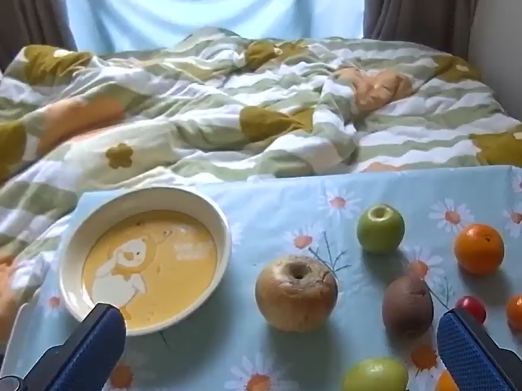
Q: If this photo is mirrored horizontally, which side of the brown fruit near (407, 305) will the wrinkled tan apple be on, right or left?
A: right
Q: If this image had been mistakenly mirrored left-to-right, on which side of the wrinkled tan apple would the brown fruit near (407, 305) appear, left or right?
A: left
